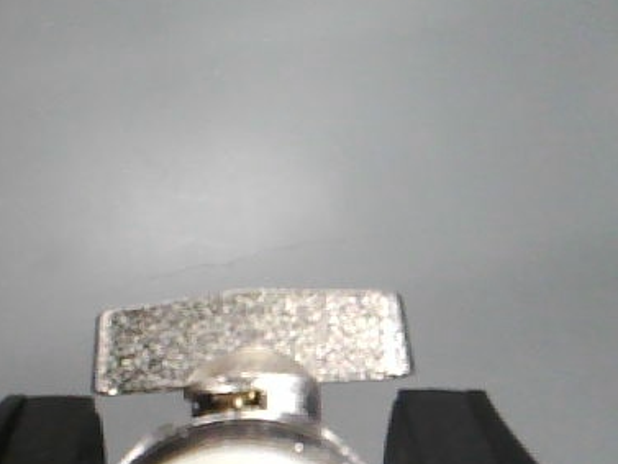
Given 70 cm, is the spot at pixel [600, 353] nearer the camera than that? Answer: no
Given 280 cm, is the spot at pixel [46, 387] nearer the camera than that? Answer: yes
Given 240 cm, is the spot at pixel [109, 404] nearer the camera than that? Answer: yes
